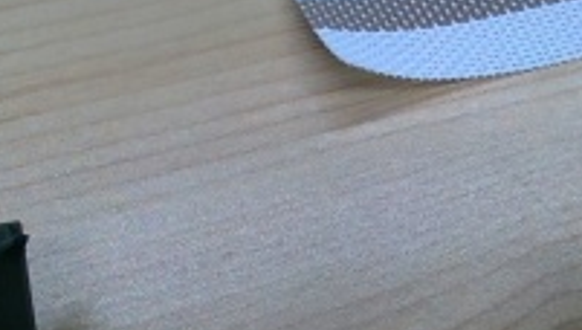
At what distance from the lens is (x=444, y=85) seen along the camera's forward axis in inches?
4.91

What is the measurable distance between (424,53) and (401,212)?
0.112ft

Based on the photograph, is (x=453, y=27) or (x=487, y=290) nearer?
(x=487, y=290)

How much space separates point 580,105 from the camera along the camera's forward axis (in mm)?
123

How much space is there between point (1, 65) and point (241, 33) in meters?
0.05

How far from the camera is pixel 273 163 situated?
0.377 ft

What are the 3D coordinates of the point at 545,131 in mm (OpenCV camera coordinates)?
(48, -6, 120)

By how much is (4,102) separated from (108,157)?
0.081ft

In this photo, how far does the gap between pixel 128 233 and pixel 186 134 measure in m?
0.02

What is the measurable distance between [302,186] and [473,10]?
5.5 cm

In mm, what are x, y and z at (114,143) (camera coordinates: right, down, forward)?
(-33, -4, 116)

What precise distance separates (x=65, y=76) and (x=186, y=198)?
37mm

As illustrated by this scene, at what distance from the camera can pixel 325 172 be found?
0.11 metres

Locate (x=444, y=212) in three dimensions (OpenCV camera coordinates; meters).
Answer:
(0.027, 0.009, 0.111)

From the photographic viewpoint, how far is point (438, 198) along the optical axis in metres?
0.11

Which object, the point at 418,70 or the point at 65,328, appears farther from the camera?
the point at 418,70

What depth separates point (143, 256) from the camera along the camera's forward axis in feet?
0.34

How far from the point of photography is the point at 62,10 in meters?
0.13

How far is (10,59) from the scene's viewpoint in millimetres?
125

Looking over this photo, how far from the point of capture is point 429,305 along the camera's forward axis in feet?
0.34
